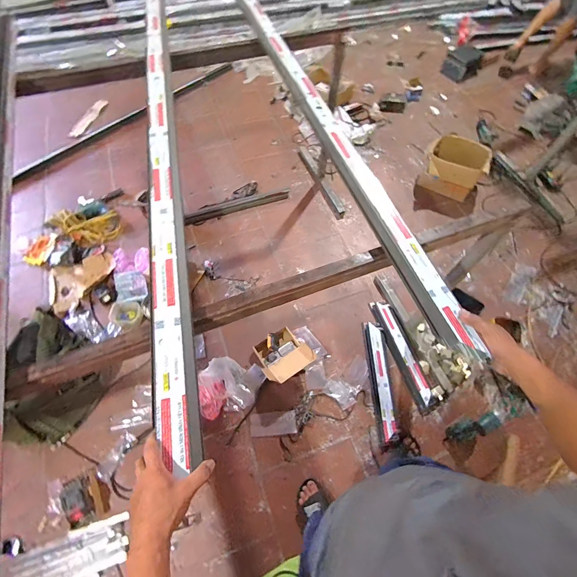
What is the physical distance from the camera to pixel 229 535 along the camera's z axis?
1.157 meters

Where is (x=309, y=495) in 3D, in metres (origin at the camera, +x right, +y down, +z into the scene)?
(0.080, 0.781, 1.203)

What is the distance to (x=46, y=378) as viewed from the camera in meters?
0.634

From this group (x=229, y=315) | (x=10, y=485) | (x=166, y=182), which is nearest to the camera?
(x=229, y=315)

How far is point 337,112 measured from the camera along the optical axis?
215.8cm

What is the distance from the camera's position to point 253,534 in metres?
1.161

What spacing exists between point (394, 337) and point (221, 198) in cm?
131.5

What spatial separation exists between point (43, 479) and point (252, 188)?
1.745 meters

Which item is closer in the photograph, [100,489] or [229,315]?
[229,315]

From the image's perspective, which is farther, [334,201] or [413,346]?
[334,201]

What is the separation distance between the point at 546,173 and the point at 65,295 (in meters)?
3.005

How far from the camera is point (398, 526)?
1.107 ft

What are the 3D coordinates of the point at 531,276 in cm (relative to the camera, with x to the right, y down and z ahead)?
(134.8, -6.9, 176.9)

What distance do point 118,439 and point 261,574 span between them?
28.71 inches

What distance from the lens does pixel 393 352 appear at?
4.951ft

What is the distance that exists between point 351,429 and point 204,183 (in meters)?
1.664

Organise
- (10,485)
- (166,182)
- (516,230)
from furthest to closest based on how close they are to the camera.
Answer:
(516,230) → (10,485) → (166,182)

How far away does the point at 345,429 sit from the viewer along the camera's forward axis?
1347mm

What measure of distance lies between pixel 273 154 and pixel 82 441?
194.5 centimetres

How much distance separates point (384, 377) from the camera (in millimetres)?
1404

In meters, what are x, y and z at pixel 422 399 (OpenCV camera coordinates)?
(0.585, 0.487, 1.398)

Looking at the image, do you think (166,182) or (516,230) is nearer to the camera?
(166,182)

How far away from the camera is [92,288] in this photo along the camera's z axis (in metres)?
1.597
